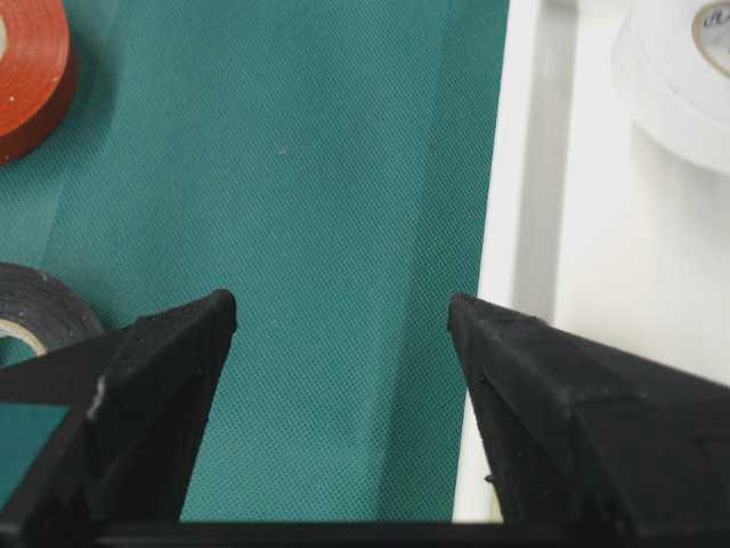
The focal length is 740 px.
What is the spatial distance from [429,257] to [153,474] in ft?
0.511

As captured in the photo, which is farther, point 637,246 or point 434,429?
point 637,246

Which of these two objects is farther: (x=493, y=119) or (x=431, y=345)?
(x=493, y=119)

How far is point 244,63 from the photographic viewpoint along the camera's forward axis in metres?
0.264

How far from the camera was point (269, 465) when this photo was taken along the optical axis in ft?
0.767

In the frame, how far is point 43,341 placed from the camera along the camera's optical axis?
0.214m

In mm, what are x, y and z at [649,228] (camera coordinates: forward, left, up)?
(278, -108, 21)

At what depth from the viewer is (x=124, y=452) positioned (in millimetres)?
99

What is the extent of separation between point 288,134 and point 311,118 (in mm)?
11

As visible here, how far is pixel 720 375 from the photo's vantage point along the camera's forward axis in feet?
0.881

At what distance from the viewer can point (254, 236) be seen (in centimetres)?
25.0

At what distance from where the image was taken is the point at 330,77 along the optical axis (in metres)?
0.269

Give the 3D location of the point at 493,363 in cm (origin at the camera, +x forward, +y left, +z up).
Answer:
(12.6, -2.3, -1.3)

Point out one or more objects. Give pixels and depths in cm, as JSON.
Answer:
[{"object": "black roll", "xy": [35, 308], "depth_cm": 21.5}]

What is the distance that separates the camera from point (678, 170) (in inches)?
11.24

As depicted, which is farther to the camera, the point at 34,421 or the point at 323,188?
the point at 323,188

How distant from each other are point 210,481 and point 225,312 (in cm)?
10.6

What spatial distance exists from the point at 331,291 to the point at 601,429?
171 millimetres
